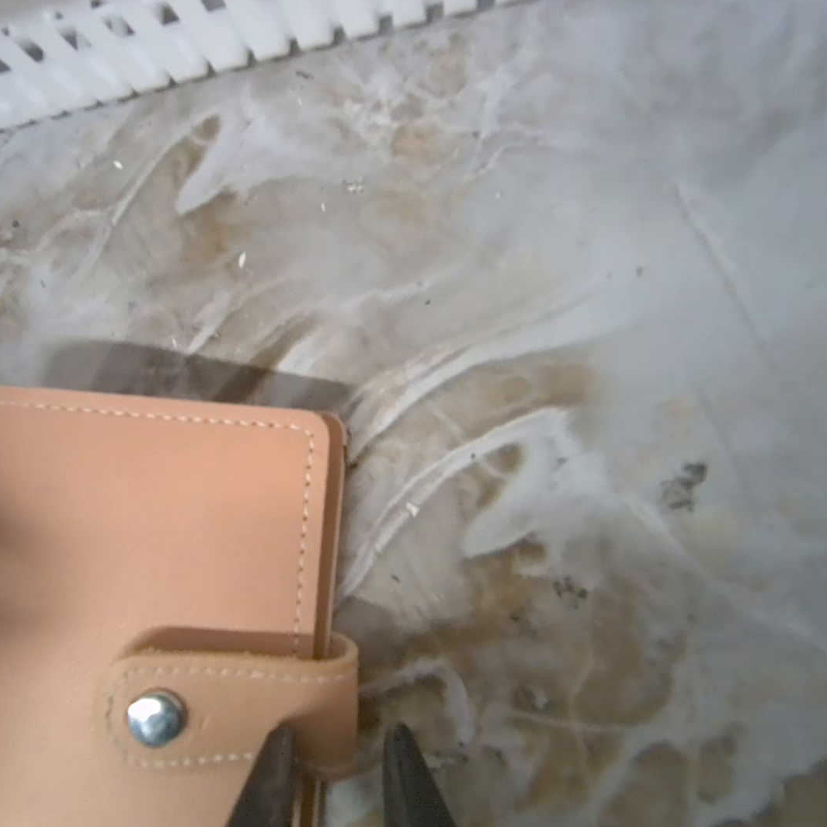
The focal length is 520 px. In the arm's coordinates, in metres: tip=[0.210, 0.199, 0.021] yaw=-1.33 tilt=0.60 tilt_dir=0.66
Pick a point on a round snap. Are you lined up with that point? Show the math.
Round snap: at (155, 717)
Where the gripper would land, going straight down: (344, 757)
Gap right in the picture: about -0.031 m
Gap up in the picture: about 0.008 m
Picture right, in the arm's axes = (cos(yaw), sin(yaw)) = (cos(-1.33), sin(-1.33)) = (0.238, -0.971)
Picture up, in the arm's axes = (-sin(yaw), cos(yaw)) = (0.971, 0.238)
Move = gap right * picture right + gap up * picture up = -0.031 * (0.238, -0.971) + 0.008 * (0.971, 0.238) = (0.000, 0.032) m
Goal = tip + move = (0.210, 0.199) + (0.000, 0.032) = (0.210, 0.231) m
Distance to move = sqrt(0.000^2 + 0.032^2) = 0.032 m
Lined up (within 0.02 m)? 0.032 >= 0.02, so no
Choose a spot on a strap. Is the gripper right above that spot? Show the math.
Strap: at (228, 681)
Where the gripper would land, going straight down: (344, 757)
Gap right in the picture: about -0.018 m
Gap up in the picture: about 0.014 m
Picture right, in the arm's axes = (cos(yaw), sin(yaw)) = (cos(-1.33), sin(-1.33)) = (0.238, -0.971)
Picture up, in the arm's axes = (-sin(yaw), cos(yaw)) = (0.971, 0.238)
Move = gap right * picture right + gap up * picture up = -0.018 * (0.238, -0.971) + 0.014 * (0.971, 0.238) = (0.009, 0.021) m
Goal = tip + move = (0.210, 0.199) + (0.009, 0.021) = (0.219, 0.220) m
Distance to move = sqrt(0.009^2 + 0.021^2) = 0.023 m
Lined up (within 0.02 m)? 0.023 >= 0.02, so no
